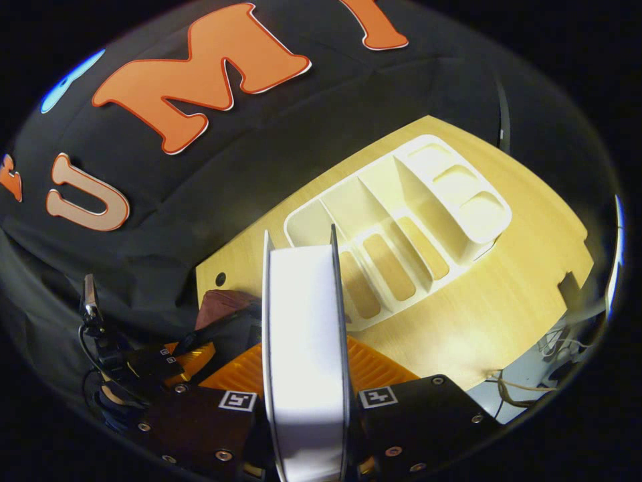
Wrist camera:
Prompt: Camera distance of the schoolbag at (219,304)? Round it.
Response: About 46 cm.

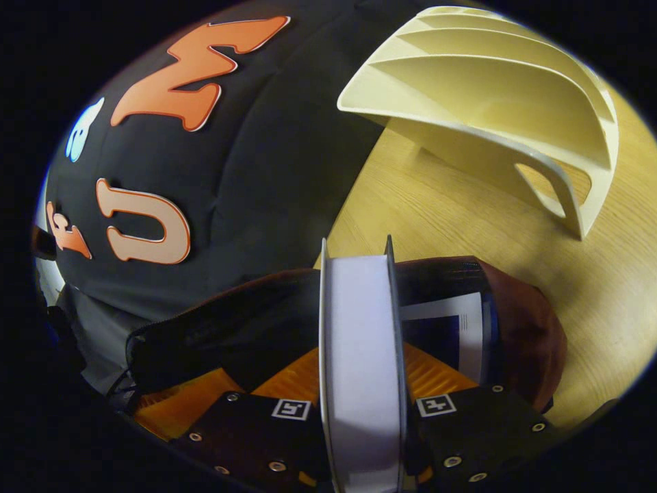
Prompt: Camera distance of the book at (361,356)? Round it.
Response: About 9 cm.

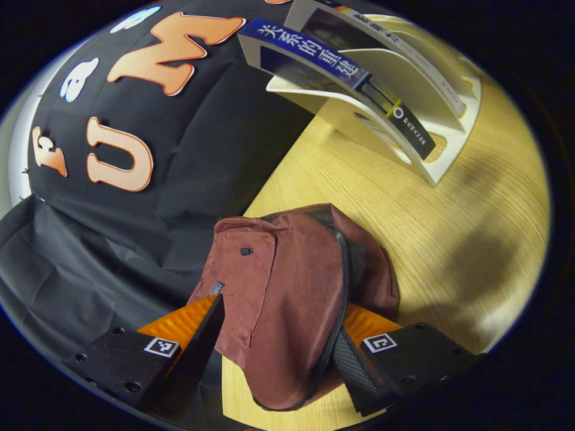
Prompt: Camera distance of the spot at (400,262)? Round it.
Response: About 17 cm.

